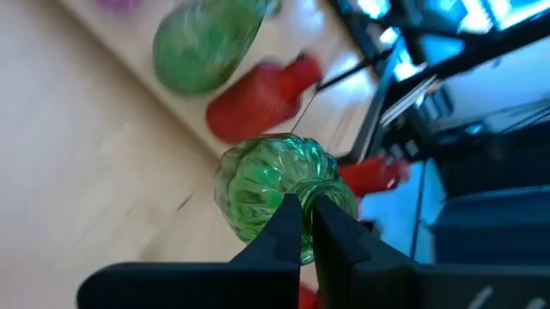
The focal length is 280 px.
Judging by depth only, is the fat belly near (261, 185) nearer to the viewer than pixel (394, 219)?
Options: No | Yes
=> Yes
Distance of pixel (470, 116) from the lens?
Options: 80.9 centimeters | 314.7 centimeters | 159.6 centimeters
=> 314.7 centimeters
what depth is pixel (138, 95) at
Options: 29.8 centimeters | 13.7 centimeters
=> 29.8 centimeters
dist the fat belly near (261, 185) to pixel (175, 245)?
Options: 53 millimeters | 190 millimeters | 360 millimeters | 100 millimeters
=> 190 millimeters
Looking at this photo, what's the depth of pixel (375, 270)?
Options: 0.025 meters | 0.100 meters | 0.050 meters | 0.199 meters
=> 0.050 meters
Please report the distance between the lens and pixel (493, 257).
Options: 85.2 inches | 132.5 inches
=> 85.2 inches
